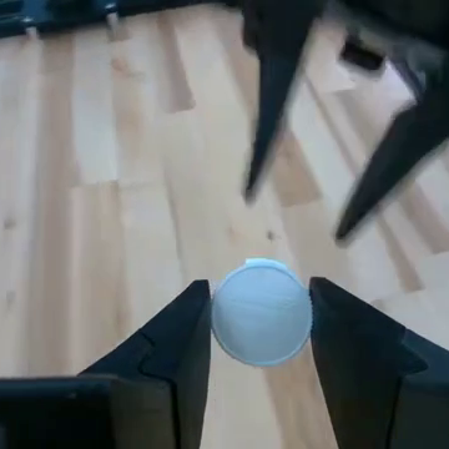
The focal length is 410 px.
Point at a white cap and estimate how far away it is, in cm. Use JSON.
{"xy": [261, 311], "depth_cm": 9.5}
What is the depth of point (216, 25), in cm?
52.9
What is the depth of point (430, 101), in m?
0.150
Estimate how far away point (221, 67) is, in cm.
47.5
